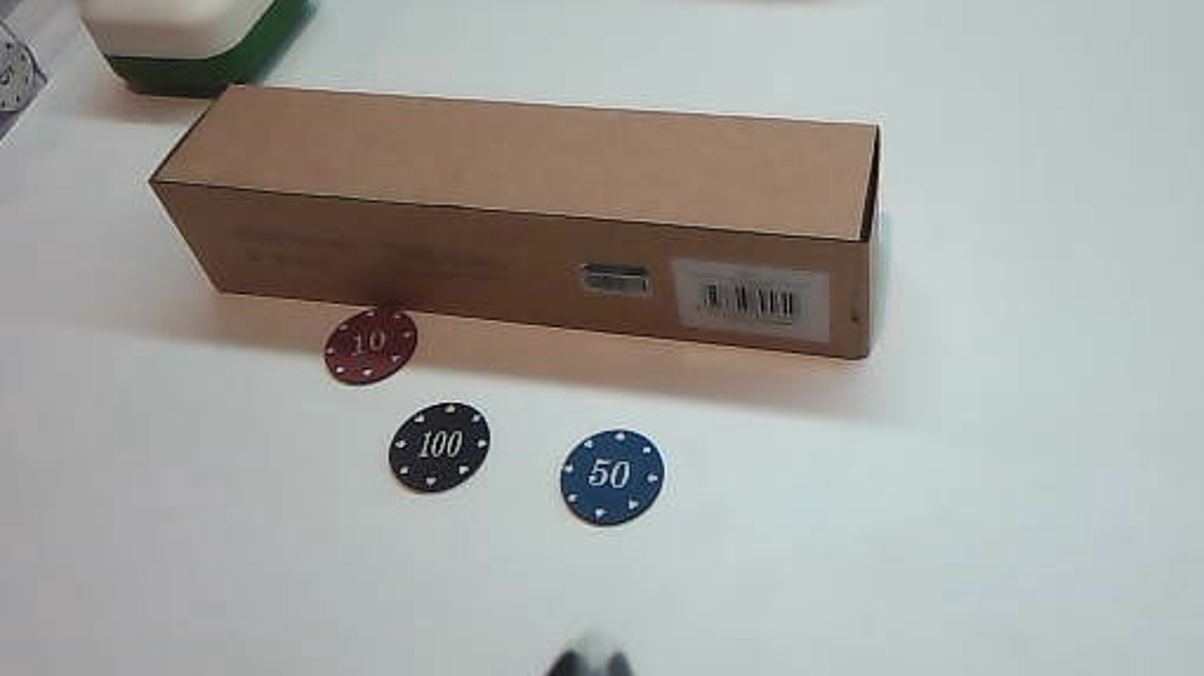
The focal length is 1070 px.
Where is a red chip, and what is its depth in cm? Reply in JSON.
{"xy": [373, 347], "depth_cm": 45.0}
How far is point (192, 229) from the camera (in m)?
0.455
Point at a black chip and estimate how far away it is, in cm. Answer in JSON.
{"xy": [439, 448], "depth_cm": 41.2}
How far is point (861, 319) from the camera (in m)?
0.403
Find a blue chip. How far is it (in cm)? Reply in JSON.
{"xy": [609, 479], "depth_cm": 39.4}
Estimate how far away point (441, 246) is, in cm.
42.7
